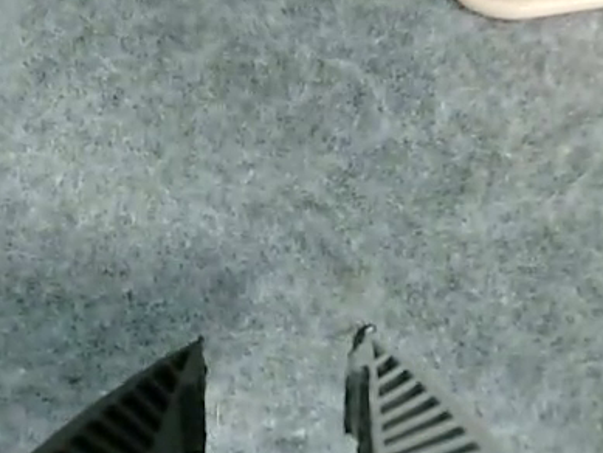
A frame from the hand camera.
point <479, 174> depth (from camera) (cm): 16.7
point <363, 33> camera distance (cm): 17.3
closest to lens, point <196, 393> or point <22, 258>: point <196, 393>
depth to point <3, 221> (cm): 17.5
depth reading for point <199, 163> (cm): 17.2
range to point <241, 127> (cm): 17.3
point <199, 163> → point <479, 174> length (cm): 6.6
